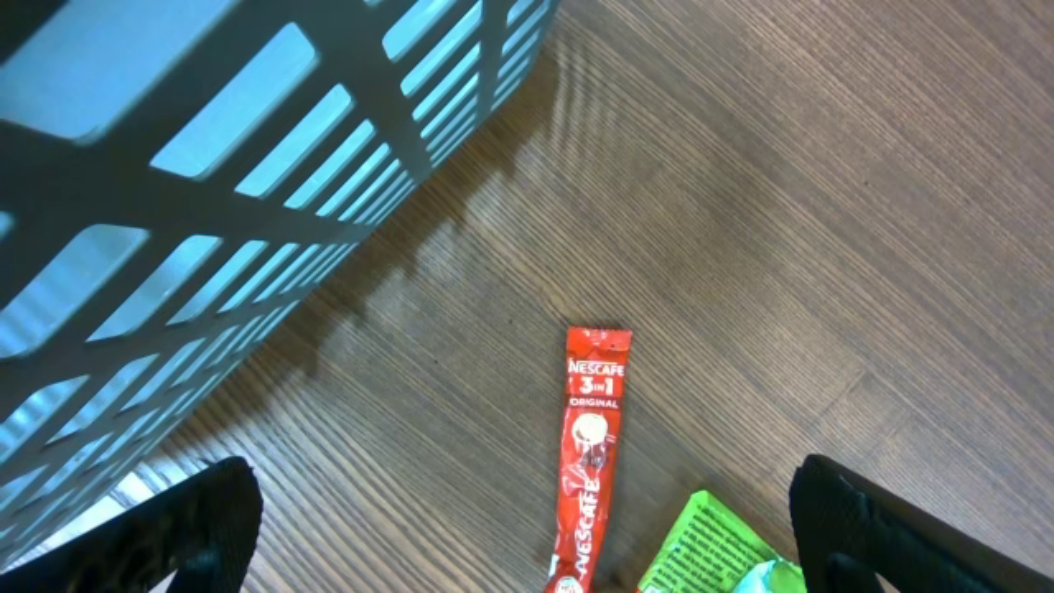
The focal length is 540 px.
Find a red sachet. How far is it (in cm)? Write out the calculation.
Pixel: (598, 346)
Endpoints: (560, 458), (612, 464)
Size in the image = sqrt((612 - 560)^2 + (464 - 458)^2) = 52 px
Actual size ≈ 2.8 cm
Depth = focal length * actual size / size in the image = 540 * 2.8 / 52 = 29.1 cm
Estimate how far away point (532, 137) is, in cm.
29.0
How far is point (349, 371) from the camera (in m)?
0.287
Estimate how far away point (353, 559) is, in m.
0.288
